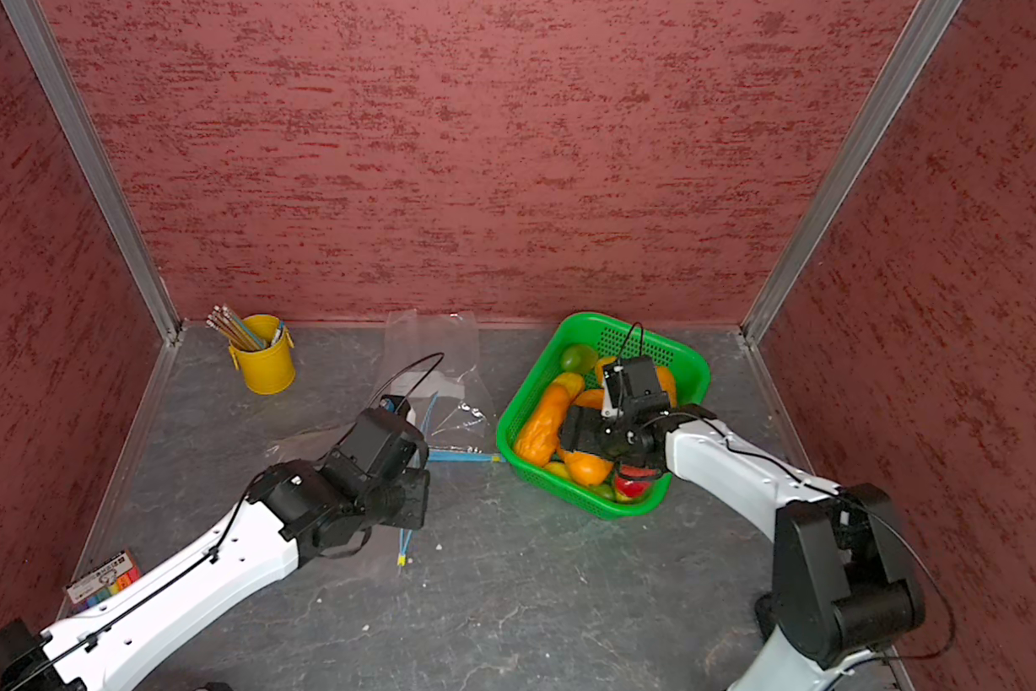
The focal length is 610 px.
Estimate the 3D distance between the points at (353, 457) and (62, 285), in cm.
63.1
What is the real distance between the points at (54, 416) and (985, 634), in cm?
127.3
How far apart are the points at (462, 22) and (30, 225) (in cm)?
65.3
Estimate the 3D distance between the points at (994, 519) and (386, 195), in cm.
94.1
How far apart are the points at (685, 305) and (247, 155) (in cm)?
86.2
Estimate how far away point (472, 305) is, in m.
1.224
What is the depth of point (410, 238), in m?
1.099
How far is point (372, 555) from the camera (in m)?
0.929
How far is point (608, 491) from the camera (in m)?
0.941
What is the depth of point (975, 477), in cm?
76.4
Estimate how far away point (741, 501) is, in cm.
57.7
